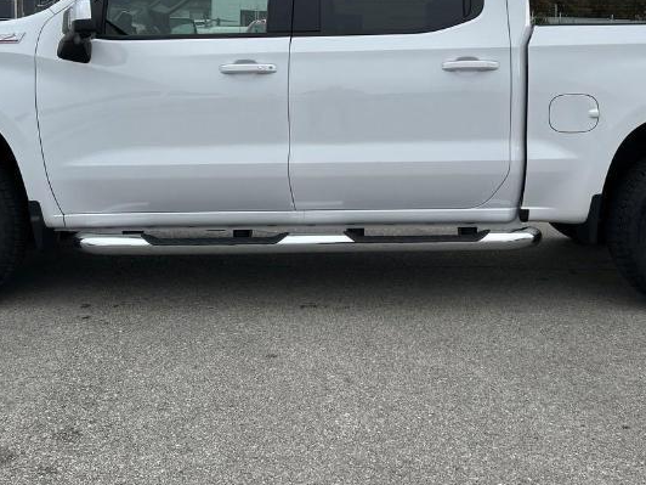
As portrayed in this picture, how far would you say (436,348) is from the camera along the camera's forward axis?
16.0 ft

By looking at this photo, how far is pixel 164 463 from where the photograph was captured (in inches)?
142

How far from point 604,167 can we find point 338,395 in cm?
196

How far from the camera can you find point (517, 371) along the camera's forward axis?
455cm

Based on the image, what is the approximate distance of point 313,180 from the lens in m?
5.20

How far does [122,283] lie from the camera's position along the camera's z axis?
607 centimetres

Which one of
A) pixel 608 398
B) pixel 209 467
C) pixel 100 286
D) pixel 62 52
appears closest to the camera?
pixel 209 467

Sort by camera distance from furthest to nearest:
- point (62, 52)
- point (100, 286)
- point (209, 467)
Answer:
point (100, 286) → point (62, 52) → point (209, 467)

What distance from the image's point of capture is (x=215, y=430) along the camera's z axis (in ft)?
12.8

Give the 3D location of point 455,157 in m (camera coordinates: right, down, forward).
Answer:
(0.68, -0.44, 5.18)

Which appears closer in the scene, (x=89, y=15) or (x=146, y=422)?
(x=146, y=422)

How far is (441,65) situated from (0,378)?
2.56 metres

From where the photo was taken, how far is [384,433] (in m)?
3.86

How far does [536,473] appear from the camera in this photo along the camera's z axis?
11.5 ft

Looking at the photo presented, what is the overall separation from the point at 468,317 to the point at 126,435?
215cm

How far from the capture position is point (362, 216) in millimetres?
5312

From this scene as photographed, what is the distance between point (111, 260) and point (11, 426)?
9.00 feet

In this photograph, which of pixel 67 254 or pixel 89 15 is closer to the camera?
pixel 89 15

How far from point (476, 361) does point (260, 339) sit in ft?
3.47

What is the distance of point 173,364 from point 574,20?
10.1 ft

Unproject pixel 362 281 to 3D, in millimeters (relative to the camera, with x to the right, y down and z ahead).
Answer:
(238, 230, 6137)

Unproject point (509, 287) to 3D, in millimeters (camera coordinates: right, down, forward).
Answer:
(1105, 263, 6026)

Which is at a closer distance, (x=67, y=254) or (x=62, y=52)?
(x=62, y=52)
